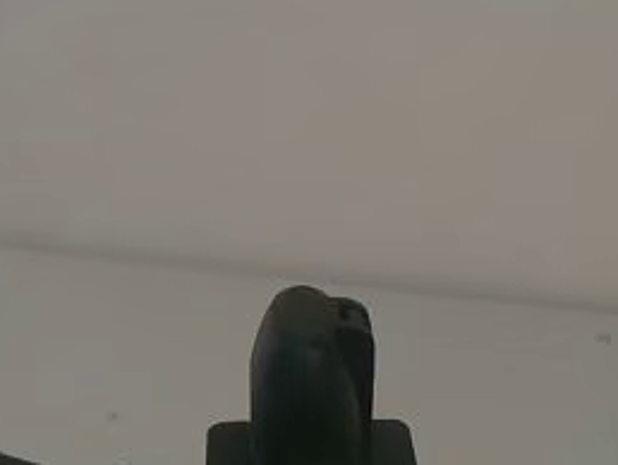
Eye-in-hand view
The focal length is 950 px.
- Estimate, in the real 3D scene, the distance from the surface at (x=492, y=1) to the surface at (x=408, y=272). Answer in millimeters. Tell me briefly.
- It comes to 170 mm.
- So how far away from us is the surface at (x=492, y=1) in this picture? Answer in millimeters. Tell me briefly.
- The depth is 511 mm.
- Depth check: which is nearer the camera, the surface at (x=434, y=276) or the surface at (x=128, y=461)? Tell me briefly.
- The surface at (x=128, y=461), it seems.
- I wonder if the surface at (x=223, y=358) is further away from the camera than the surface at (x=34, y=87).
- no
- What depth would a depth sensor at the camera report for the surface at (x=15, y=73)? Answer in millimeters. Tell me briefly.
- It's 575 mm away.
